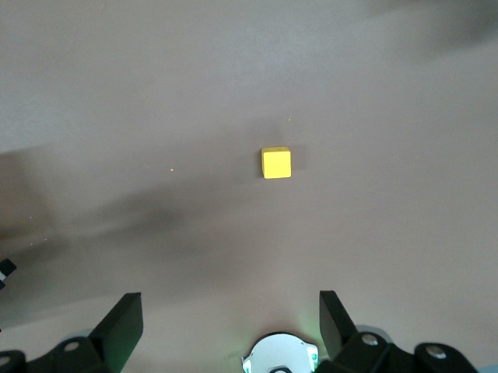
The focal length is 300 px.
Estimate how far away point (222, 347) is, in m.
0.737
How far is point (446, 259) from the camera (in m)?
0.677
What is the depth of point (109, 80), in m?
0.540
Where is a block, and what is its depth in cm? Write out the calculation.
Location: (276, 163)
Opposite edges: (275, 147), (277, 178)
Apparent span = sqrt((277 - 275)^2 + (178 - 147)^2) = 31 px
Physical span ≈ 5.7 cm
Distance = focal length * physical span / apparent span = 300 * 5.7 / 31 = 55.2 cm
